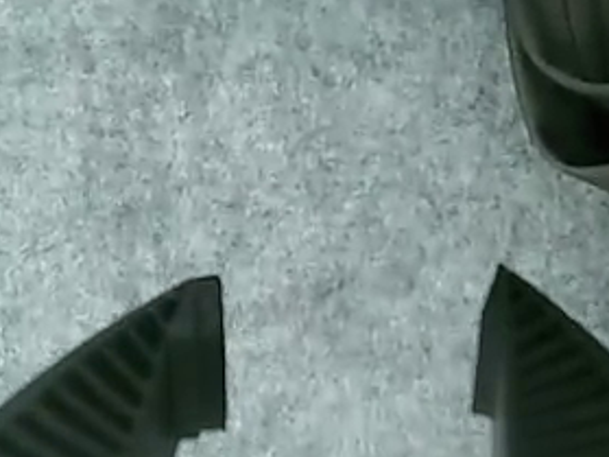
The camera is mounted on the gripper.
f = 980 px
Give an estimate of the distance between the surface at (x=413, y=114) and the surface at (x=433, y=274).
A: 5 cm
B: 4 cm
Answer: B
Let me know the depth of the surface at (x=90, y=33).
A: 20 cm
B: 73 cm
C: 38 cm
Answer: A
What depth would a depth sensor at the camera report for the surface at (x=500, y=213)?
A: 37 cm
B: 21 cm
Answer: B
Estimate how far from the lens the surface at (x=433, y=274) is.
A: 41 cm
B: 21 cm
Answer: B
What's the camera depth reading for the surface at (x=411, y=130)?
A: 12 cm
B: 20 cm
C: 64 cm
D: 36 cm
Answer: B
